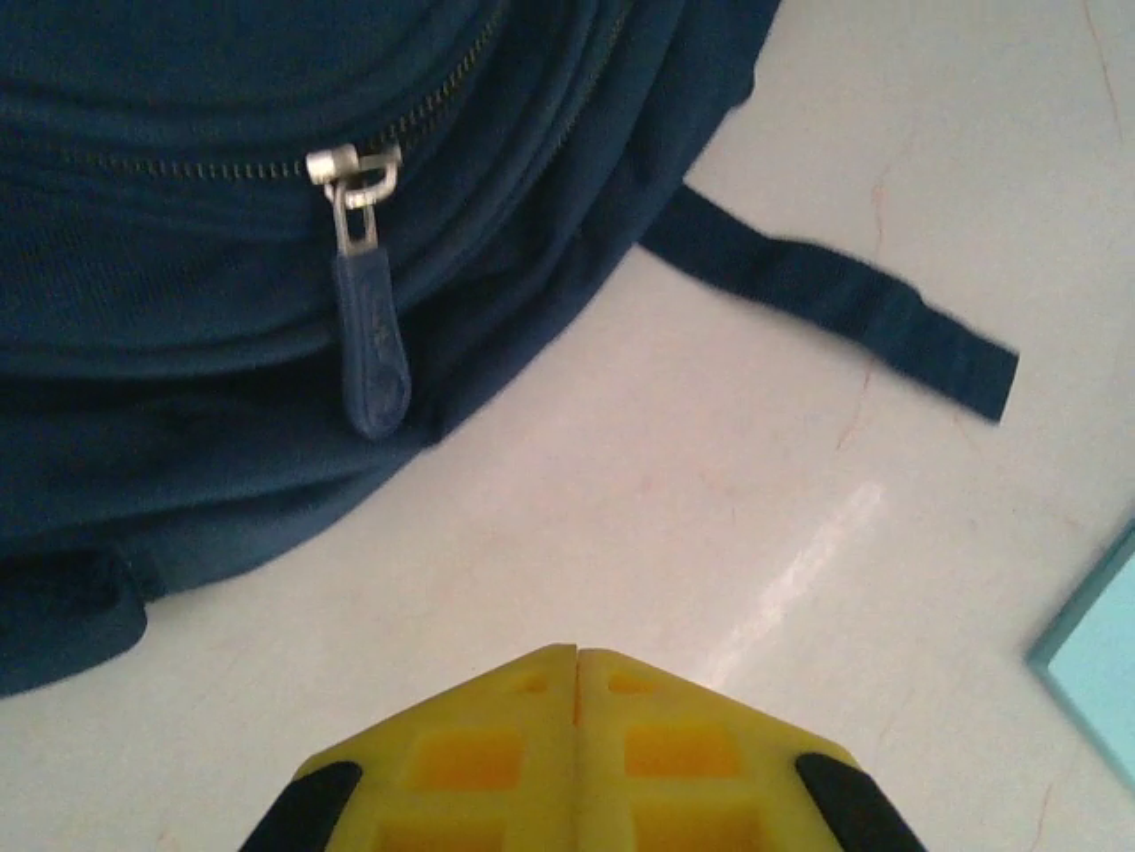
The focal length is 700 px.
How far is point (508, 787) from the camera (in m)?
0.061
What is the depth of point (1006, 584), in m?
0.225
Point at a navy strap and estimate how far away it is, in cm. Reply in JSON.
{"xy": [809, 283], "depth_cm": 20.9}
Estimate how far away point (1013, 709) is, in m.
0.224
